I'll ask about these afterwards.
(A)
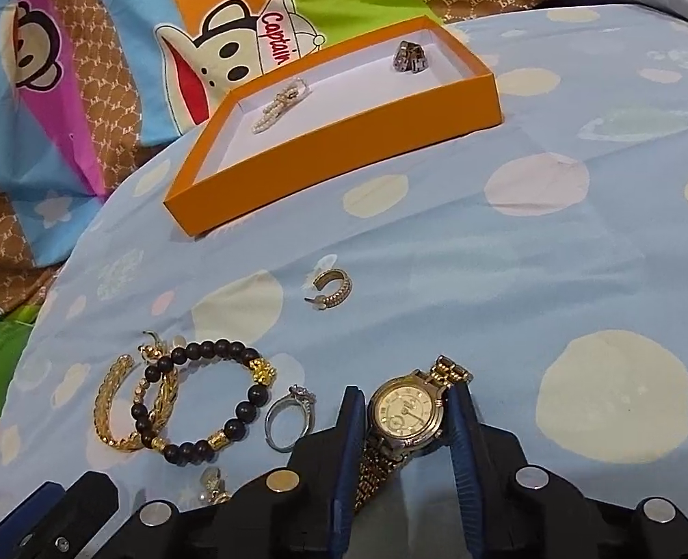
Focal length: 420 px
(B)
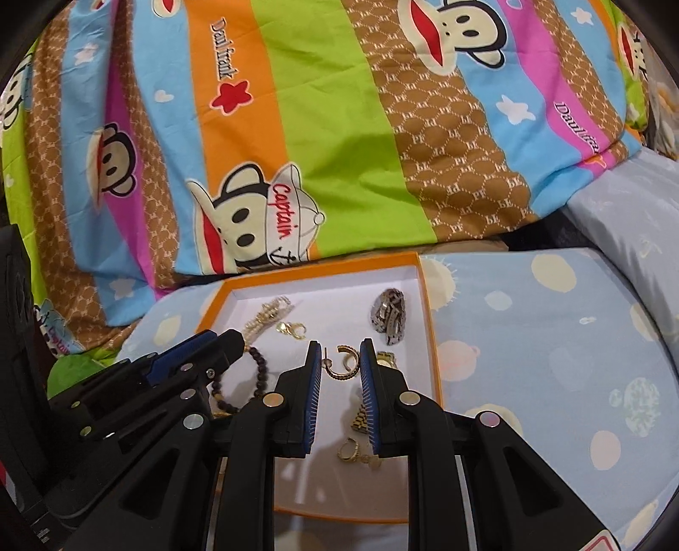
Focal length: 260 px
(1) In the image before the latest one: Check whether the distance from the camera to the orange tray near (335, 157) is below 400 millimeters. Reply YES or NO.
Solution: YES.
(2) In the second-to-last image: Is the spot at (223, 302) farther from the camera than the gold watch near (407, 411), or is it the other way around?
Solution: The more distant is the spot at (223, 302).
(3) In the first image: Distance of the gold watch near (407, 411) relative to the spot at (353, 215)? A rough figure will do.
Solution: Roughly 115 millimeters.
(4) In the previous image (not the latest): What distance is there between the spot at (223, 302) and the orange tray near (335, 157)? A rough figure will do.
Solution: Just about 99 millimeters.
